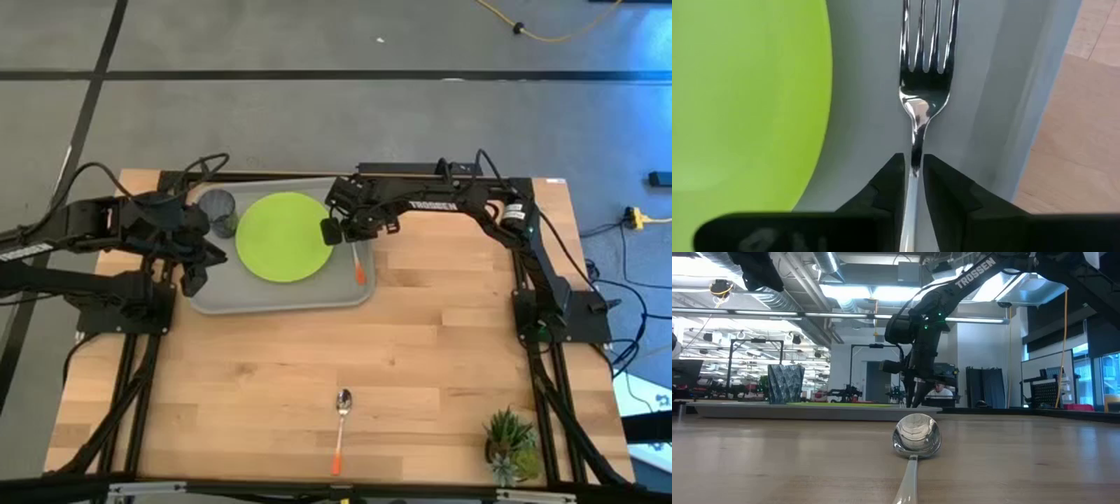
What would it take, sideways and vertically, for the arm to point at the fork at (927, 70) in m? Just 0.005 m right and 0.043 m up.
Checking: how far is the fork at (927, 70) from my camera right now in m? About 0.110 m.
